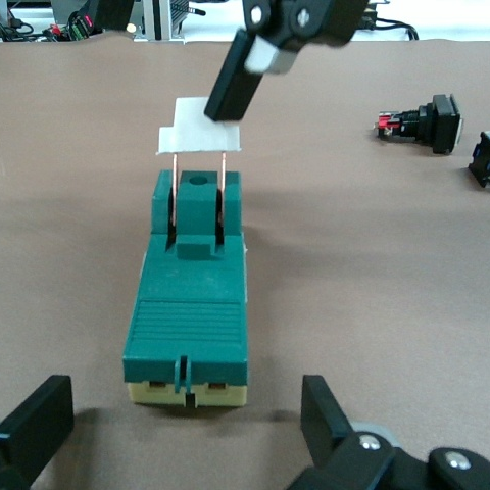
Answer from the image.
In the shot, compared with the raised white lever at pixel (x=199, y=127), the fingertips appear lower.
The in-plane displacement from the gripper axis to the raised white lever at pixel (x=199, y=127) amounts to 0.005 m right and 0.118 m up.
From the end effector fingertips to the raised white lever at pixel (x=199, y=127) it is 0.124 m.
